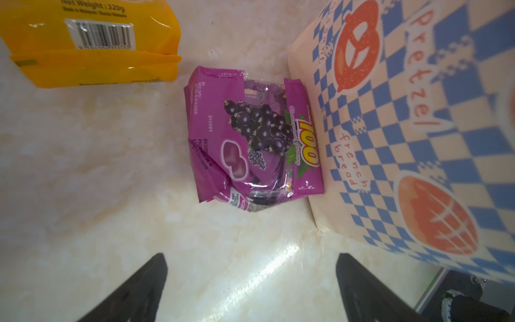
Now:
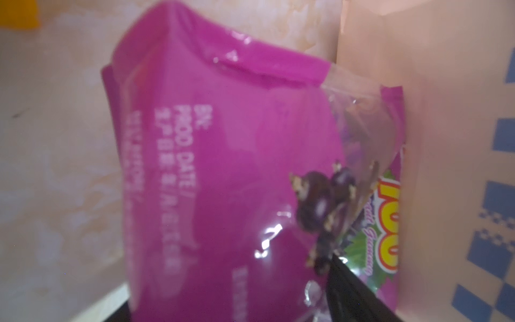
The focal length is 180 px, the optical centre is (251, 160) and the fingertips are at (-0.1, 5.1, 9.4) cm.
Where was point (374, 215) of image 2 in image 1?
[298, 136]
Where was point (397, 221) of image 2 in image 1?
[311, 141]
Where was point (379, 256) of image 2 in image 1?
[303, 156]
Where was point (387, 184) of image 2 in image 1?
[303, 122]
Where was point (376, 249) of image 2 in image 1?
[301, 152]
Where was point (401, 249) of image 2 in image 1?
[319, 156]
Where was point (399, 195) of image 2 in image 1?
[312, 129]
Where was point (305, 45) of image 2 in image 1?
[275, 73]
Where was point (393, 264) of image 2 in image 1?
[314, 162]
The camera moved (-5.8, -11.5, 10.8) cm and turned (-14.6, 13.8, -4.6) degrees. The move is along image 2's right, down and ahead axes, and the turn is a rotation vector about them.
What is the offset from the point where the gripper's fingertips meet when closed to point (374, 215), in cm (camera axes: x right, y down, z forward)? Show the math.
Match in image 1: (298, 136)
Lens distortion: small
Without the rotation = (298, 136) rotated by (14.6, -13.8, 4.6) degrees = (259, 91)
Parallax in y = 91 - 215 = -124 px
Pixels from centre = 91 - 160 = -69 px
Depth = (focal length · move down - pixels from centre · move ahead) / parallax = (180 · (-11.5) - (-69) · 10.8) / (-124) = (-2070 - (-745.2)) / (-124) = -1324.8 / (-124) = 10.7 cm
Right of the camera ≈ 7.4 cm
Down from the camera ≈ 3.0 cm
From the fingertips = (right, down, depth) - fingertips = (7.4, 3.0, 10.7) - (-0.1, 5.1, 9.4) = (7.5, -2.1, 1.3) cm
Between the fingers? no
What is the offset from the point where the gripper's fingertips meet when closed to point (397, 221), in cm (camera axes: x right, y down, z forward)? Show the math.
Match in image 1: (311, 141)
Lens distortion: small
Without the rotation = (311, 141) rotated by (14.6, -13.8, 4.6) degrees = (271, 98)
Parallax in x = 271 - 397 = -126 px
Pixels from centre = 271 - 251 = 20 px
Depth = (focal length · move right - pixels from centre · move ahead) / parallax = (180 · (-5.8) - 20 · 10.8) / (-126) = (-1044 - 216) / (-126) = -1260 / (-126) = 10.0 cm
Right of the camera ≈ 8.1 cm
Down from the camera ≈ 3.2 cm
From the fingertips = (right, down, depth) - fingertips = (8.1, 3.2, 10.0) - (-0.1, 5.1, 9.4) = (8.2, -1.9, 0.6) cm
Between the fingers? no
